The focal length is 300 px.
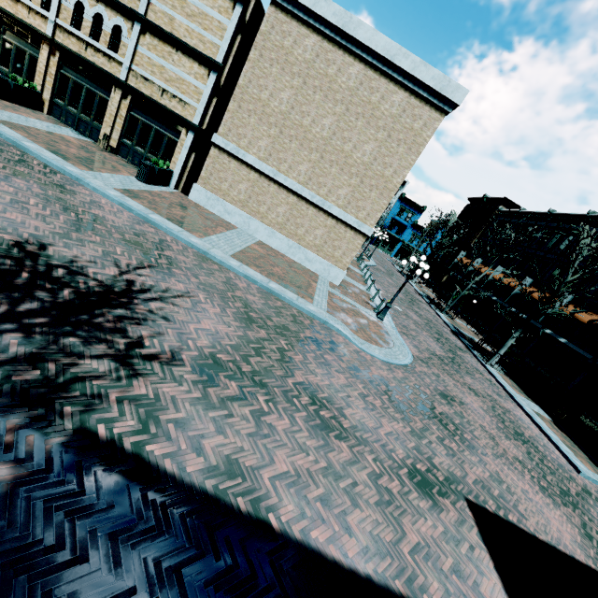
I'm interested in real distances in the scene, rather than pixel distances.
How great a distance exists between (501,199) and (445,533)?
45905 millimetres

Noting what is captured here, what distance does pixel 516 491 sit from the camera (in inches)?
311

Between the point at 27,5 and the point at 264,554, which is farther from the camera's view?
the point at 27,5

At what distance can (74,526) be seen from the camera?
2.96 meters

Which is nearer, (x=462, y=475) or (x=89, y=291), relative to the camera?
(x=89, y=291)

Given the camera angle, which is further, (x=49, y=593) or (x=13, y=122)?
(x=13, y=122)

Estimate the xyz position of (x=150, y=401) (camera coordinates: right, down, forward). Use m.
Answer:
(-2.27, 1.57, 4.58)

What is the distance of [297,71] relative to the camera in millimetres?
13727

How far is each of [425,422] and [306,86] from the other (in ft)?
48.5

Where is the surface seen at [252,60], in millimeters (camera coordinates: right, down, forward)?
(-2134, -11016, 13797)

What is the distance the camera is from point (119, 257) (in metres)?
7.62

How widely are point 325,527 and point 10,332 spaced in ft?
17.6

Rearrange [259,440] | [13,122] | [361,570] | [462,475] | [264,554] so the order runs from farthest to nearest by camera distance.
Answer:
[13,122], [462,475], [259,440], [361,570], [264,554]

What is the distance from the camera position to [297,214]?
15695 mm

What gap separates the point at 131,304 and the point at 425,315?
876 inches

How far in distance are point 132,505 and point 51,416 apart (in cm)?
151

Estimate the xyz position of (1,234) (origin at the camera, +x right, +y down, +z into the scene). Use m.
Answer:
(-6.01, -1.29, 6.04)

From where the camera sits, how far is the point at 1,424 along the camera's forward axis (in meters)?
3.36

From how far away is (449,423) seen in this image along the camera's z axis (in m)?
9.32

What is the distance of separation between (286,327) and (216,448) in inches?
195

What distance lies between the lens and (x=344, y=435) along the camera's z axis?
6.23 meters

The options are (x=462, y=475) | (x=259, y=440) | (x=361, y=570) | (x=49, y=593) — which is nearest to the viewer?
(x=49, y=593)

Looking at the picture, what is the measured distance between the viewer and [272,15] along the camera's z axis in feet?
43.3
